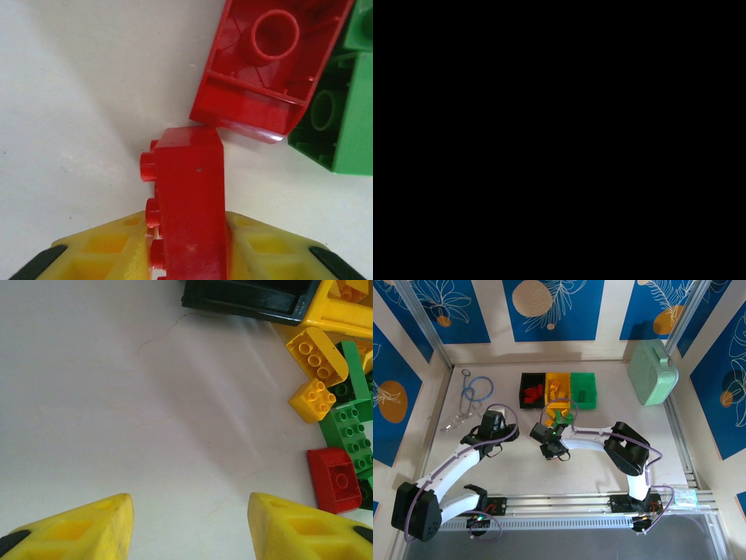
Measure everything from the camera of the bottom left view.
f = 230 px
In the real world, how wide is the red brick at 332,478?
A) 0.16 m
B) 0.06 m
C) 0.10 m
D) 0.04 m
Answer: D
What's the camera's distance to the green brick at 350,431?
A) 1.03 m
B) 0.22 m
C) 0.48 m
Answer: B
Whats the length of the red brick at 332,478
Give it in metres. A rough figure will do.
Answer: 0.06 m.
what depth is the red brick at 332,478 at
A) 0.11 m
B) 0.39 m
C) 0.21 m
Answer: C
